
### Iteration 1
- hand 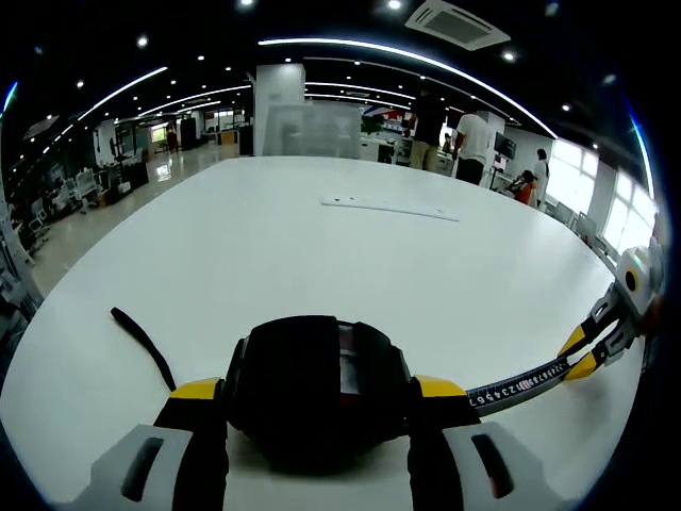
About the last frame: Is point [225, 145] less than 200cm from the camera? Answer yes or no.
No.

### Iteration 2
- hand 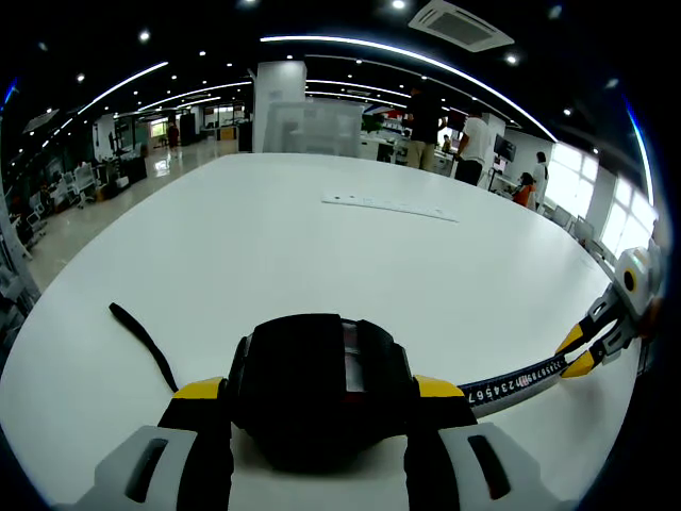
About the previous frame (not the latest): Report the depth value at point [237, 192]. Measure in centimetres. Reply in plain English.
Estimated at 44.5cm.
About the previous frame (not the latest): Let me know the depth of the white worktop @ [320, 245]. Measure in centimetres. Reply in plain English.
Around 28.8cm.
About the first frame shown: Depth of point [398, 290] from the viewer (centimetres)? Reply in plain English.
That's 22.9cm.
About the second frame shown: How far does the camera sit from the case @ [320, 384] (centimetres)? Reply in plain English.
Somewhere near 6.6cm.
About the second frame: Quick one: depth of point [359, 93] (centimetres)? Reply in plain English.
Estimated at 480.8cm.
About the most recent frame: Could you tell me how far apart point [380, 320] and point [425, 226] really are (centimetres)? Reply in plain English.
It's about 24.6cm.
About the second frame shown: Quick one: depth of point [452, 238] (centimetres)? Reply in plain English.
About 34.4cm.
